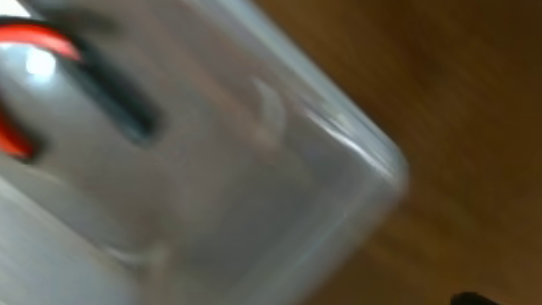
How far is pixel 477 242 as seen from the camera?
1.261ft

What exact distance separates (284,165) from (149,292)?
12.4 centimetres

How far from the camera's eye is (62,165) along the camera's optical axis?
0.310 m

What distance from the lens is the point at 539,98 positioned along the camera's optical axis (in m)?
0.359

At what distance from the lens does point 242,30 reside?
308 mm

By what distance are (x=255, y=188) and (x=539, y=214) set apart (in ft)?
0.637

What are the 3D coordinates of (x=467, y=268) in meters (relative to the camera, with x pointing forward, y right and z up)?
(0.390, 0.132, -0.079)

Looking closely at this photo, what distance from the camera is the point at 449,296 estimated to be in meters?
0.394

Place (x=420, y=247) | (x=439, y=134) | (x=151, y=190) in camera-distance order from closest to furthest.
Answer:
(x=151, y=190) → (x=439, y=134) → (x=420, y=247)

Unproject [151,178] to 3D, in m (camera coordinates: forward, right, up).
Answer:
(0.324, -0.075, -0.016)

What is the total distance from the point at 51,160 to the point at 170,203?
0.258ft

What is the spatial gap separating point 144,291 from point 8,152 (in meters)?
0.127

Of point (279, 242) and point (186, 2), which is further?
point (279, 242)

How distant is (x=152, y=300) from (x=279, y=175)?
121 millimetres

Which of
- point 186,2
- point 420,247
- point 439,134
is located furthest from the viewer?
point 420,247

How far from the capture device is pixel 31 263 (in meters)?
0.325

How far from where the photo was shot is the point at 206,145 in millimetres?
325

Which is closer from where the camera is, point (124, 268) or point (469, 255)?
point (124, 268)

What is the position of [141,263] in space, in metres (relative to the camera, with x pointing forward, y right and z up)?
(0.340, -0.085, -0.073)

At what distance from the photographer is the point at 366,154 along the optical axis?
34.8 centimetres

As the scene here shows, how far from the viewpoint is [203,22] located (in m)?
0.302

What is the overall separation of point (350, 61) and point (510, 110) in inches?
4.31

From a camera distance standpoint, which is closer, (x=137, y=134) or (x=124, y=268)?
(x=137, y=134)
